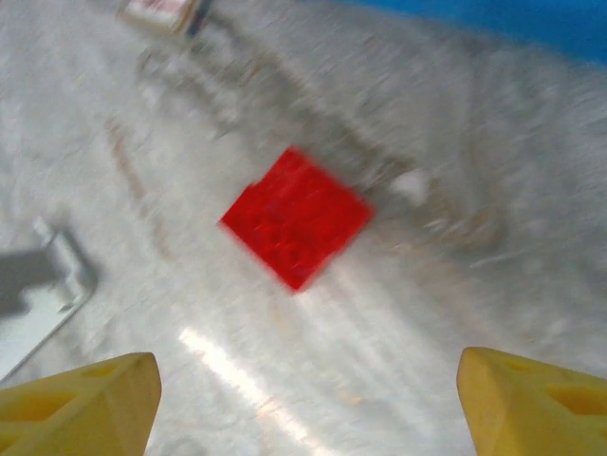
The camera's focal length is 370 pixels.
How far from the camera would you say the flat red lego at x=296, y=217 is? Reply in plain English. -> The distance from the camera to the flat red lego at x=296, y=217 is 0.212 m.
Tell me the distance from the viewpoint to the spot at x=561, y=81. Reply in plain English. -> The camera is separated from the spot at x=561, y=81 by 0.204 m.
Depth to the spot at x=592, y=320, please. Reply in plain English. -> Relative to the camera, the spot at x=592, y=320 sits at a depth of 0.185 m.
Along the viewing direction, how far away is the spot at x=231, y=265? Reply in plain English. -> The spot at x=231, y=265 lies at roughly 0.239 m from the camera.
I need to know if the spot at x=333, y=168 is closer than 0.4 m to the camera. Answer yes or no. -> Yes.
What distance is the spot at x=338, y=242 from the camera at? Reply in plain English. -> Measured from the camera, the spot at x=338, y=242 is 0.204 m away.
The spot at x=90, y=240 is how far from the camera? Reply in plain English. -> In camera coordinates, the spot at x=90, y=240 has a depth of 0.270 m.
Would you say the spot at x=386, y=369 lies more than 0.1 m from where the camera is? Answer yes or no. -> Yes.
